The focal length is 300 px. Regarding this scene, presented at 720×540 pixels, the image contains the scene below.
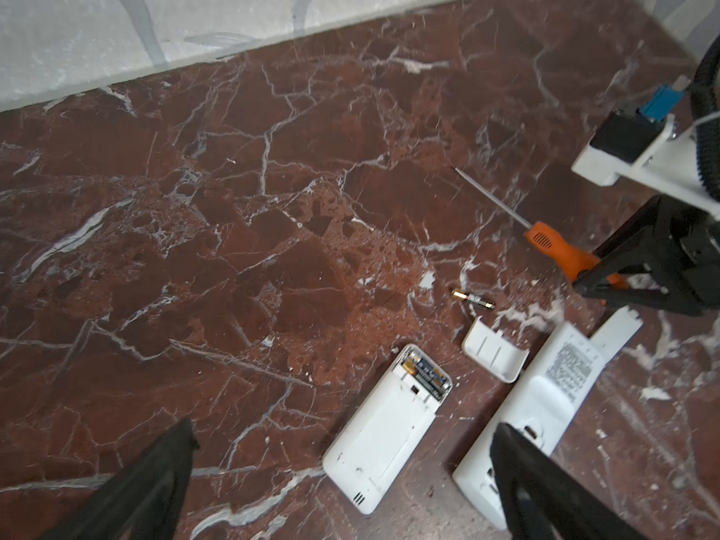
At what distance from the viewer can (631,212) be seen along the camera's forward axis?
39.2 centimetres

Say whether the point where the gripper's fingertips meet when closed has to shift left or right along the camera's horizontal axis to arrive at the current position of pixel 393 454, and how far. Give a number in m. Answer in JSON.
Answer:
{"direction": "right", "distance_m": 0.034}

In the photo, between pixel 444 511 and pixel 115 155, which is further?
pixel 115 155

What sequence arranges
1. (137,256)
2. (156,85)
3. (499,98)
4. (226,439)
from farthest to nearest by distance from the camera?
(499,98) > (156,85) > (137,256) > (226,439)

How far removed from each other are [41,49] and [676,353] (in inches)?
30.65

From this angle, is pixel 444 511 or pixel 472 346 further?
pixel 472 346

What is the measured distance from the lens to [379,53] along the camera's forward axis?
432 millimetres

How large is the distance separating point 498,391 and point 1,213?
53.5cm

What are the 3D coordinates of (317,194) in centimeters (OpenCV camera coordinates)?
(-5.0, -8.1, 34.7)

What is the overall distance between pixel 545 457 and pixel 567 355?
27.1cm

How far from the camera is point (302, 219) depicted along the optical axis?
0.334 meters

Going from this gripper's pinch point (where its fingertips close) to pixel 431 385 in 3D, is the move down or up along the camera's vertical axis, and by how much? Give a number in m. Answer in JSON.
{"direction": "down", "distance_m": 0.048}

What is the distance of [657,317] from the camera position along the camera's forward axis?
1.146ft

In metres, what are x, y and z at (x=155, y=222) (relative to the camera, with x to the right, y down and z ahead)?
(-0.221, -0.048, 0.311)

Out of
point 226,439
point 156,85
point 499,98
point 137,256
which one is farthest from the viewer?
point 499,98

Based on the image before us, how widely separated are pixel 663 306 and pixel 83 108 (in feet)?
2.018

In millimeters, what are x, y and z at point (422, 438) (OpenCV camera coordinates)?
(55, 142, 279)

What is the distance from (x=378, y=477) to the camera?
0.815ft

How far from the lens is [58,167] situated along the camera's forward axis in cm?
31.7

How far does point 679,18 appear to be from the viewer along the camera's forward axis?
555 mm

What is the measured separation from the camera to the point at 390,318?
1.020ft

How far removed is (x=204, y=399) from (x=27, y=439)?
145 millimetres

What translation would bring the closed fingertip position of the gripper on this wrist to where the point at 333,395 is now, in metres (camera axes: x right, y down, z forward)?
(-0.018, 0.058, 0.186)

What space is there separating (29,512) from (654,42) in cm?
93.4

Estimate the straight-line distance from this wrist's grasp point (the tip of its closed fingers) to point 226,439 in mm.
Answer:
216

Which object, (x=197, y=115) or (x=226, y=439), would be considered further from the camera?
(x=197, y=115)

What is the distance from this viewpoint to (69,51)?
1.140 ft
